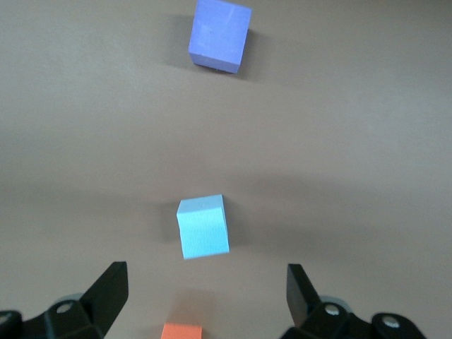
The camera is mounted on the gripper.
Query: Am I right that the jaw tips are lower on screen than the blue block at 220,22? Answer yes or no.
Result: yes
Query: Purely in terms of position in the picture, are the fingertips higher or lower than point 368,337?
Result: higher
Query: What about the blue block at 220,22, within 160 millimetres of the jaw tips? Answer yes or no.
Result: no
